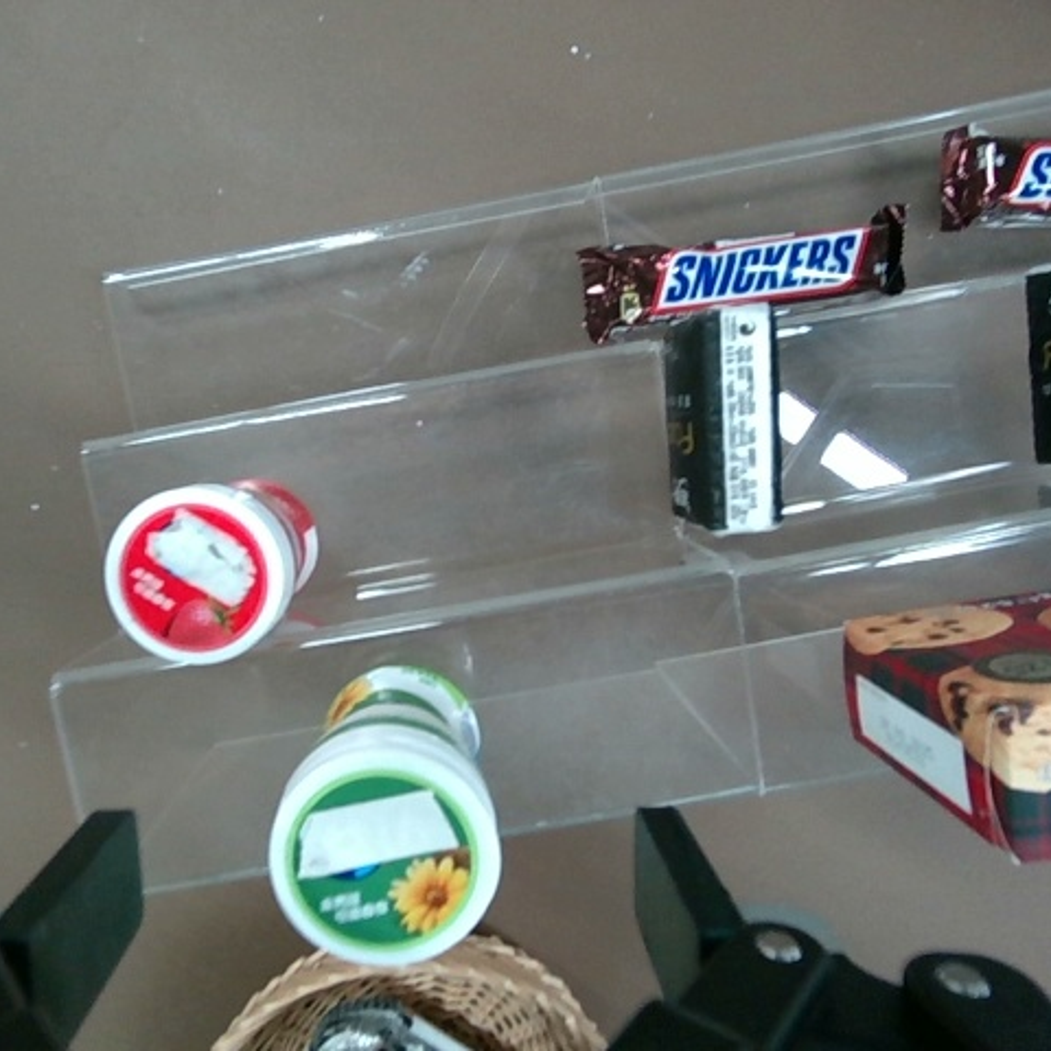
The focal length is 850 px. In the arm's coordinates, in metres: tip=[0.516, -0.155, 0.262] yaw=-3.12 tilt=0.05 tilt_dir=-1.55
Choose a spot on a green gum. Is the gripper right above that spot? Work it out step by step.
Green gum: at (388, 841)
Where the gripper would land: (405, 726)
Gap right in the image ≈ -0.003 m
Gap up in the image ≈ -0.023 m
Image right, in the arm's axes = (cos(yaw), sin(yaw)) = (cos(-3.12), sin(-3.12)) = (-1.000, -0.022)
Image up, in the arm's axes = (-sin(yaw), cos(yaw)) = (0.022, -1.000)
Move = gap right · image right + gap up · image up = -0.003 · (-1.000, -0.022) + (-0.023) · (0.022, -1.000) = (0.002, 0.023) m
New position = tip + move = (0.516, -0.155) + (0.002, 0.023) = (0.518, -0.132) m
Distance to move = √(0.002² + 0.023²) = 0.023 m
Lined up (within 0.02 m)? 0.023 ≥ 0.02, so no
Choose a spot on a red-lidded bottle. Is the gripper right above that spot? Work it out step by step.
Red-lidded bottle: at (204, 572)
Where the gripper would land: (405, 726)
Gap right in the image ≈ -0.061 m
Gap up in the image ≈ 0.033 m
Image right, in the arm's axes = (cos(yaw), sin(yaw)) = (cos(-3.12), sin(-3.12)) = (-1.000, -0.022)
Image up, in the arm's axes = (-sin(yaw), cos(yaw)) = (0.022, -1.000)
Move = gap right · image right + gap up · image up = -0.061 · (-1.000, -0.022) + 0.033 · (0.022, -1.000) = (0.062, -0.032) m
New position = tip + move = (0.516, -0.155) + (0.062, -0.032) = (0.578, -0.187) m
Distance to move = √(0.062² + (-0.032)²) = 0.070 m
Lined up (within 0.02 m)? 0.070 ≥ 0.02, so no
